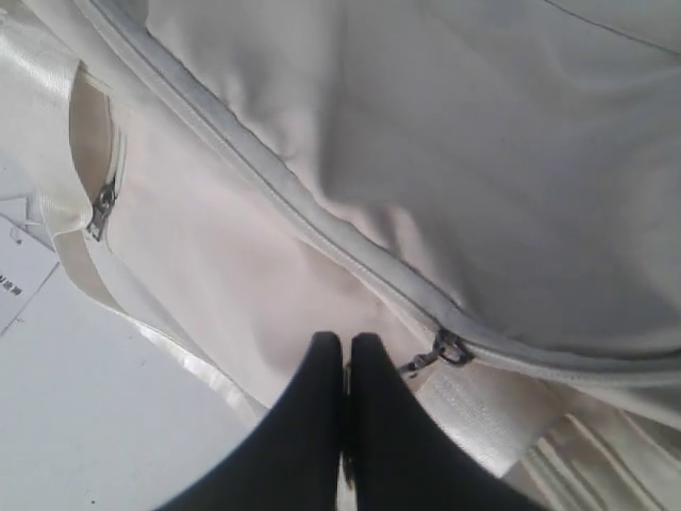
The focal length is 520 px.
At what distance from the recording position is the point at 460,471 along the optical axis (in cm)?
6.8

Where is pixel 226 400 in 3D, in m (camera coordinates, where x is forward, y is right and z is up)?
(0.321, -0.069, -0.103)

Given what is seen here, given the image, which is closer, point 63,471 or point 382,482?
point 382,482

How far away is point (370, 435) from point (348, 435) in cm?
2.5

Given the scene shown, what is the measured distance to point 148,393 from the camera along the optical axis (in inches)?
13.12

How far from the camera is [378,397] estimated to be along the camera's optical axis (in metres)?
0.09

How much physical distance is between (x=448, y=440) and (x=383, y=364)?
25 mm

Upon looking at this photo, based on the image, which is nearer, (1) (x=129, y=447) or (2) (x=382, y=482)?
(2) (x=382, y=482)

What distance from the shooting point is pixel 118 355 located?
345 millimetres

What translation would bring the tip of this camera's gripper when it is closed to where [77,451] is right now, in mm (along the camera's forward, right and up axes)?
(205, -162, -103)

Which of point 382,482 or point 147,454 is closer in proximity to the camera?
point 382,482

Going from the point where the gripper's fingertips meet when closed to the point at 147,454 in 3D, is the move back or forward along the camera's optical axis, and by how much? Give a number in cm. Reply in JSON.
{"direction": "forward", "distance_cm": 20.0}

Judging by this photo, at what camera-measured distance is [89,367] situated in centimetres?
34.5

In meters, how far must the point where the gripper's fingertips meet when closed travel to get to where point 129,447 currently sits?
0.26

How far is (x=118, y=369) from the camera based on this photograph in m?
0.34

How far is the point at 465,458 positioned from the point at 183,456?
287mm

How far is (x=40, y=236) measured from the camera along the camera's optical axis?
384mm

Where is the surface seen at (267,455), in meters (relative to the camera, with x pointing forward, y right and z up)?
(0.071, -0.010, -0.030)

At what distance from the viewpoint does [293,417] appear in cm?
8.1

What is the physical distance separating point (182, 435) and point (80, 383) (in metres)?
0.08

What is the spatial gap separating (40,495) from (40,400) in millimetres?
56

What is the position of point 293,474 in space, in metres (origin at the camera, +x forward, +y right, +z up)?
(0.066, -0.006, -0.030)

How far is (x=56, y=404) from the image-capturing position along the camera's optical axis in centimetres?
33.8
